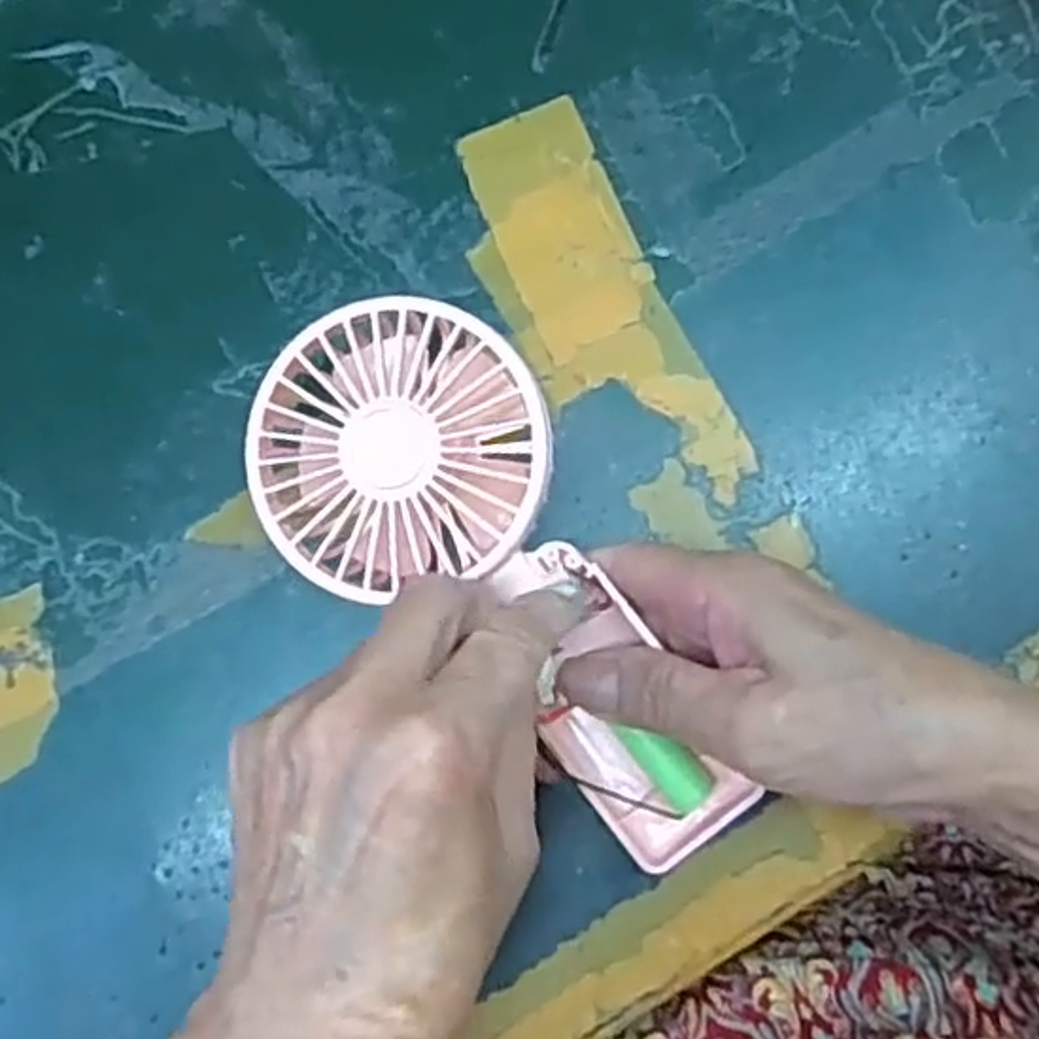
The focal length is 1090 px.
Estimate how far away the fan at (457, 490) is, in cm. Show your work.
Opposite edges: (336, 308), (655, 875)
Real size ~ 18.9 cm
Size in pixels = sqrt((655 - 336)**2 + (875 - 308)**2) = 651 px
Depth = focal length * real size / size in pixels = 1090 * 18.9 / 651 = 31.6 cm
